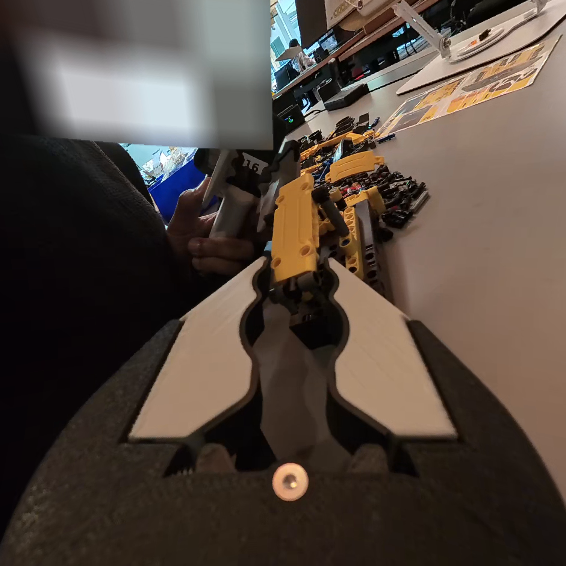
Q: From where this photo was taken, how far away is the spot at (x=540, y=317)?
A: 122 mm
Q: Does the spot at (x=347, y=324) fall at a range of less than 160 mm from the camera? Reply YES or NO.
A: YES
Q: How far from the camera would you say the spot at (x=382, y=32) is?
A: 1938 mm
Q: How much greater is the camera distance to the spot at (x=443, y=71) than to the spot at (x=483, y=303)?
A: 323 mm
